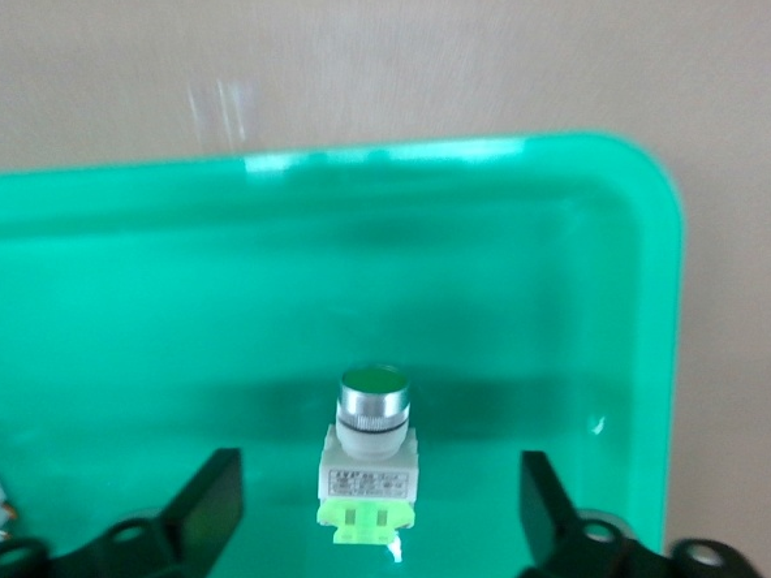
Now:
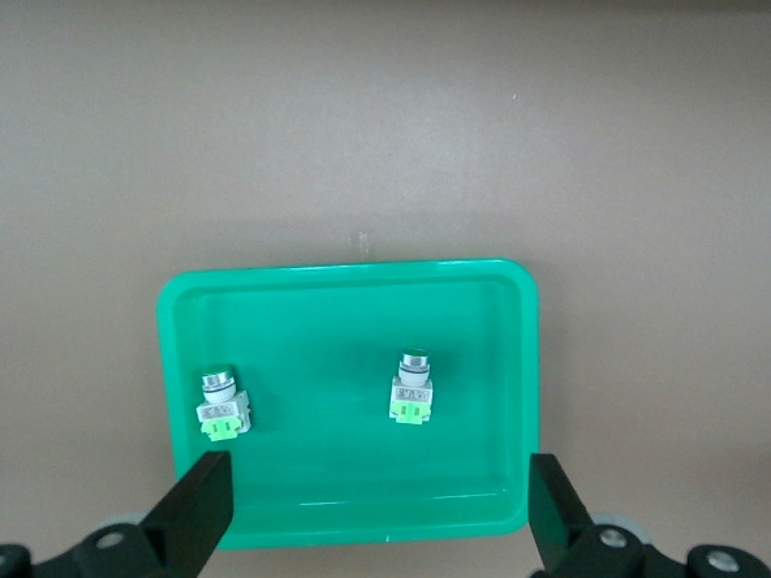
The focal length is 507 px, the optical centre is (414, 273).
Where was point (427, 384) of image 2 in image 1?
[405, 453]
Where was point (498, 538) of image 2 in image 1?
out of view
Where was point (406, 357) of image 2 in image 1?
[351, 396]
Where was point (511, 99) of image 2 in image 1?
out of view
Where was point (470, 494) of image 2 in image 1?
out of view
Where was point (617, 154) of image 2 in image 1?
out of view
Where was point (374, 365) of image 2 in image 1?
[282, 403]
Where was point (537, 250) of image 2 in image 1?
[664, 122]
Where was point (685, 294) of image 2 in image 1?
out of view
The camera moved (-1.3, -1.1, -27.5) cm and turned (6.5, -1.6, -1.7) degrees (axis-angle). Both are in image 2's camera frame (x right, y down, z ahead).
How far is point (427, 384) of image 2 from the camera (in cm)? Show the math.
Match in image 1: (405, 453)
Lens distortion: small
With the camera's turn undone = (405, 453) rotated by (-6.5, 1.6, 1.7) degrees = (413, 521)
Parallax in y = 521 - 384 = 137 px
Pixels from centre = 521 - 273 = 248 px
Depth = (focal length * move down - pixels from centre * move ahead) / parallax = (507 * (-1.1) - 248 * (-27.5)) / 137 = (-557.7 - (-6820)) / 137 = 6262.3 / 137 = 45.7 cm
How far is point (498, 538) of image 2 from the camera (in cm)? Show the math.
Match in image 1: out of view, so can't triangulate
Depth ~ 50.7 cm
